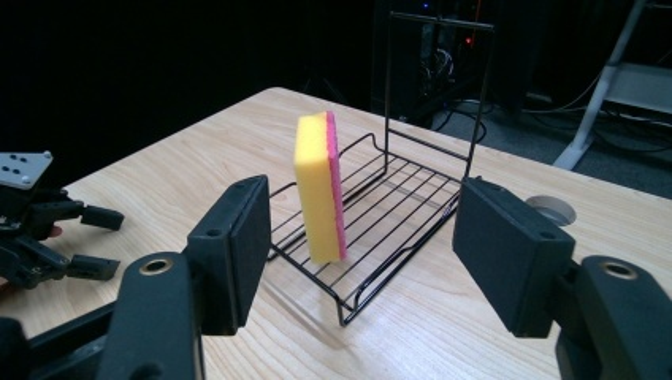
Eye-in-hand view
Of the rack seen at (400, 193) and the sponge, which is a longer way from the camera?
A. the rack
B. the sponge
A
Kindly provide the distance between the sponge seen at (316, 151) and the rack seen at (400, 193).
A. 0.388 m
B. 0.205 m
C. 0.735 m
B
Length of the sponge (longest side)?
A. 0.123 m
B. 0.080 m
A
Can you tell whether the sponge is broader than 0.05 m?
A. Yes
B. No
B
